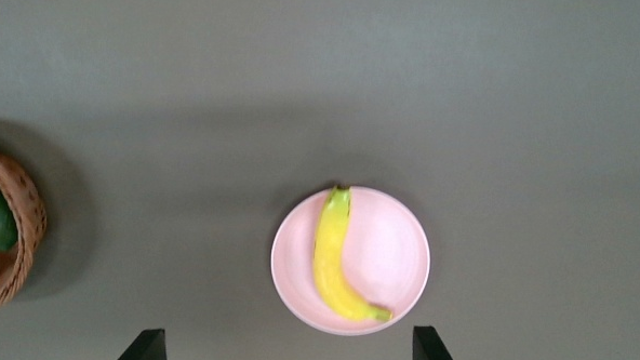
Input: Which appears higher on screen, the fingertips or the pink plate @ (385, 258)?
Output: the pink plate @ (385, 258)
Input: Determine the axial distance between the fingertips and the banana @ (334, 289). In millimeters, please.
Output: 342mm
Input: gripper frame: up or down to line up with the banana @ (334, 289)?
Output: down
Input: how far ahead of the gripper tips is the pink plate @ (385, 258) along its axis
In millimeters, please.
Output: 359mm
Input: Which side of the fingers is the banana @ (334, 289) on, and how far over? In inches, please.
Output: right by 1.4in
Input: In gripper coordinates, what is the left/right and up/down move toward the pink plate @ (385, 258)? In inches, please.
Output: right by 4.0in / down by 3.1in
